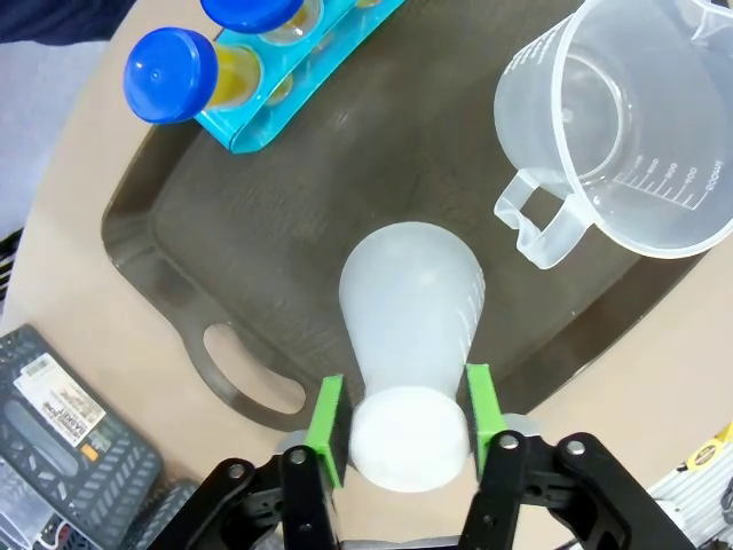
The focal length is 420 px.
Out of the frosted white conical flask at pixel (x=412, y=298) and the dark tray at pixel (x=230, y=229), the one further from the camera is the dark tray.
Judging by eye, the surface at (x=668, y=346) is 25.4 centimetres from the camera.
From the viewpoint of this photo, the surface at (x=419, y=226) is 23.2 centimetres away.
The real-world distance between the frosted white conical flask at pixel (x=412, y=298) and the dark tray at pixel (x=230, y=229) is approximately 13.5 centimetres.
From the viewpoint of this photo, the surface at (x=99, y=378) is 32.1 centimetres away.
Of the surface at (x=676, y=481) and the surface at (x=212, y=236), the camera is farther from the surface at (x=676, y=481).
